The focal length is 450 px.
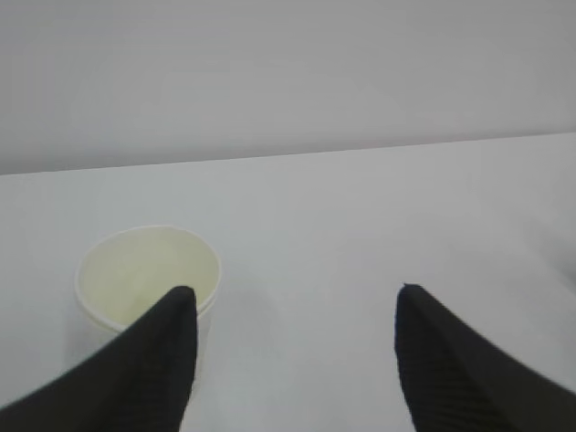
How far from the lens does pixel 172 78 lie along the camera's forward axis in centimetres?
44.9

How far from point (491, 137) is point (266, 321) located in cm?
51.2

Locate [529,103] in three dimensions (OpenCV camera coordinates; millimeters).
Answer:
(349, -162, 648)

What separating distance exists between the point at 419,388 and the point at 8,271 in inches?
12.42

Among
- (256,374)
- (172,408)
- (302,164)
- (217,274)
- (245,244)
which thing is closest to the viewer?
(172,408)

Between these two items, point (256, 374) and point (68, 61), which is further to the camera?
point (68, 61)

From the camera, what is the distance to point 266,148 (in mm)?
543

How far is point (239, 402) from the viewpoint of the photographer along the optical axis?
260mm

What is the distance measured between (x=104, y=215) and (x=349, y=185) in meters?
0.244

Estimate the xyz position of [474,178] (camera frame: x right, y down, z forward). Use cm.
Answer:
(22.0, -4.4, 53.2)

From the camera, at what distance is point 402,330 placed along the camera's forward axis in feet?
0.369

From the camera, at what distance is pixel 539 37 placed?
0.578 metres

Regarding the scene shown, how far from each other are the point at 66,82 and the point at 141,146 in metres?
0.096

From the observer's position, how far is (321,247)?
1.269ft

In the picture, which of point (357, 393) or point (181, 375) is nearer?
point (181, 375)

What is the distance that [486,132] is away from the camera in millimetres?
654

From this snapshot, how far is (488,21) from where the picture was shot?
535 millimetres

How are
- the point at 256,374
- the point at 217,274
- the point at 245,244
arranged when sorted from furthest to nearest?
1. the point at 245,244
2. the point at 256,374
3. the point at 217,274

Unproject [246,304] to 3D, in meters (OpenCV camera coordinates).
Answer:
(-0.029, 0.063, 0.322)

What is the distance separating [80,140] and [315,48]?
26.2 centimetres

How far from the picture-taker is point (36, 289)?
311 mm

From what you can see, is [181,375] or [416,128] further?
[416,128]

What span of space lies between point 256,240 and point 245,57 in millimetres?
201
